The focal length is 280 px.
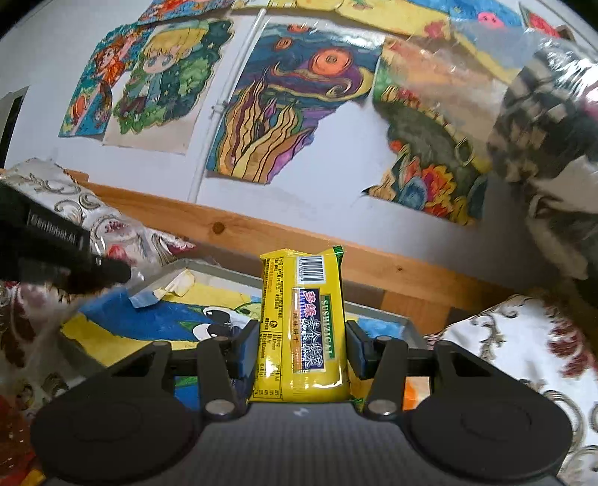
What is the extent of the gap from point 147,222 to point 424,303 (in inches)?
18.96

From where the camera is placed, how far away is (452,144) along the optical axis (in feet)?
1.448

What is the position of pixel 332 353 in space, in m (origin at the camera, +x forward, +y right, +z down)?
(0.131, 0.015, 0.046)

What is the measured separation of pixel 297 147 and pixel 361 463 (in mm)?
494

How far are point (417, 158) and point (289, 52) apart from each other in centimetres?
33.4

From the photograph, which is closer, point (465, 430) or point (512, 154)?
point (465, 430)

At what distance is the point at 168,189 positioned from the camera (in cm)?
49.7

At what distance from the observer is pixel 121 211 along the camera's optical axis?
0.429 m

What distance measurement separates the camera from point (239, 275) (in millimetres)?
403

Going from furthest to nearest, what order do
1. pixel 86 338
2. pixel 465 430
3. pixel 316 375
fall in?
pixel 86 338 → pixel 316 375 → pixel 465 430

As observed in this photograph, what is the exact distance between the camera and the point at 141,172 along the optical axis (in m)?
0.498

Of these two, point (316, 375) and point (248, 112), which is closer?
point (316, 375)

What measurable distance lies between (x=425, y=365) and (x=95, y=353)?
0.802ft

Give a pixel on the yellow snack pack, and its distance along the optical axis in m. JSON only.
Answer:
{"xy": [303, 329], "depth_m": 0.140}

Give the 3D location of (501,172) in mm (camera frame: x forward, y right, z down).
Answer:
(299, 277, -121)

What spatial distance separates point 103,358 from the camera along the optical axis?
0.181 m

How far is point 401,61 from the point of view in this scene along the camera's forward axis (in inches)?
16.98

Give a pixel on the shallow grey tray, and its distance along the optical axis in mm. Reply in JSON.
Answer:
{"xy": [406, 322], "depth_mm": 379}

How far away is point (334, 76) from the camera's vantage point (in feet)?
1.480
